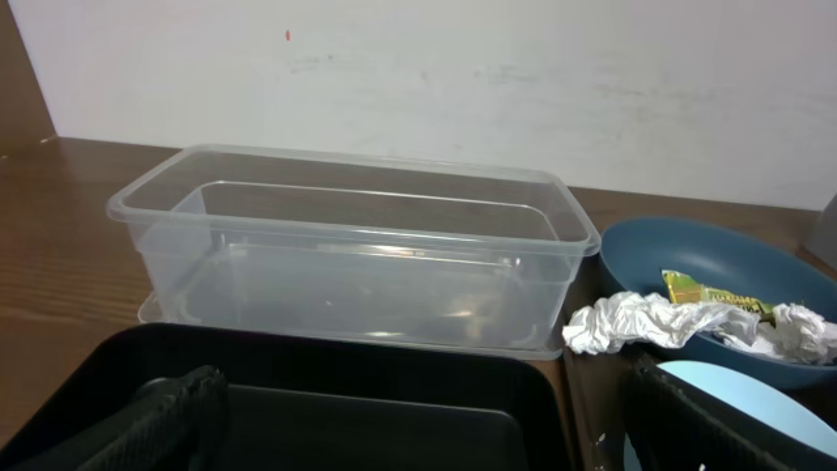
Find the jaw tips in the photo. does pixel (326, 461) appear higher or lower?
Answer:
lower
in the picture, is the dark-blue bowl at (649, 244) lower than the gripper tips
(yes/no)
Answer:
no
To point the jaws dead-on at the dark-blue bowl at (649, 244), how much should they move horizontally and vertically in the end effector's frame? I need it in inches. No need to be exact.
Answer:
right 9 in, down 5 in
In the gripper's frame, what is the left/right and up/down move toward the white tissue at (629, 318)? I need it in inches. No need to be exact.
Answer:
right 6 in, down 4 in
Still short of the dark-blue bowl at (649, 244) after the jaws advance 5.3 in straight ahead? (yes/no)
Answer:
yes
